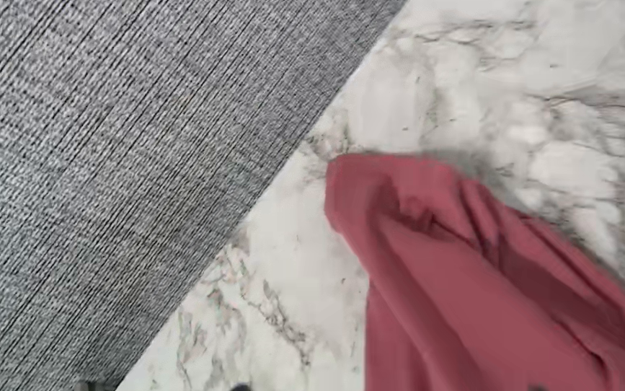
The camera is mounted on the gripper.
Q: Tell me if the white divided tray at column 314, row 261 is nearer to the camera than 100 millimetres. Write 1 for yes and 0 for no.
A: Not in view.
